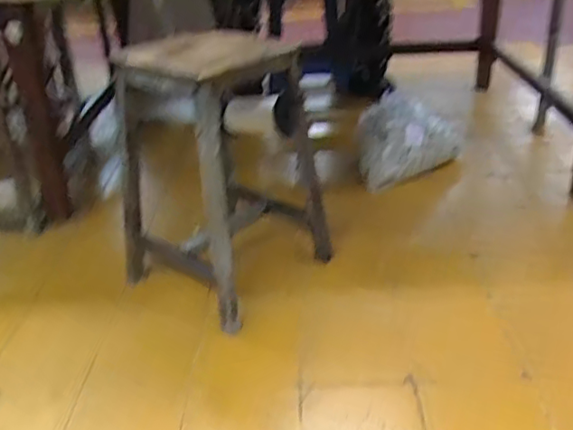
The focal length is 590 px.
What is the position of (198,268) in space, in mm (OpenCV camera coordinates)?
(-174, 106, 1170)

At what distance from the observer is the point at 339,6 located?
2.096 metres

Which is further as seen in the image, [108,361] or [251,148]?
[251,148]

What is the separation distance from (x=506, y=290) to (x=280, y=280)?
19.91 inches

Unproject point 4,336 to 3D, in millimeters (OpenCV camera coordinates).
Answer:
(-547, 236, 1146)

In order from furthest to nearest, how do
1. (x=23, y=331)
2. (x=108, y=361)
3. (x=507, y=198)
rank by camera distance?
1. (x=507, y=198)
2. (x=23, y=331)
3. (x=108, y=361)

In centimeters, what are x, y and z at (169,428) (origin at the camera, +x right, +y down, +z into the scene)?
(-18.9, 34.5, 95.5)

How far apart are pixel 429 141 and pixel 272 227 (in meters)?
0.553

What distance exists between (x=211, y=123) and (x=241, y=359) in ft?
1.422

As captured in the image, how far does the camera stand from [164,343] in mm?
1082

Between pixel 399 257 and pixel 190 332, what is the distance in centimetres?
62.1

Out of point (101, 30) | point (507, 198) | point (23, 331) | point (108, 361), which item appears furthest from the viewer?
point (101, 30)

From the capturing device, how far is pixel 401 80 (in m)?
2.480

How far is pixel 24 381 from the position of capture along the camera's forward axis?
41.64 inches

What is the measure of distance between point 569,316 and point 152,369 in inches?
32.36

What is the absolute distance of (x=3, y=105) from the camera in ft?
4.674

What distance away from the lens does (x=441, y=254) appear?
150.1 centimetres

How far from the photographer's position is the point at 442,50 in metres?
2.304

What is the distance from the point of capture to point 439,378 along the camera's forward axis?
1.085 m

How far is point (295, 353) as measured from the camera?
42.70 inches

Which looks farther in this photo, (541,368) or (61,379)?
(541,368)

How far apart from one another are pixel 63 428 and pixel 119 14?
1550mm

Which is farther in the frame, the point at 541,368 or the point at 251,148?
the point at 251,148
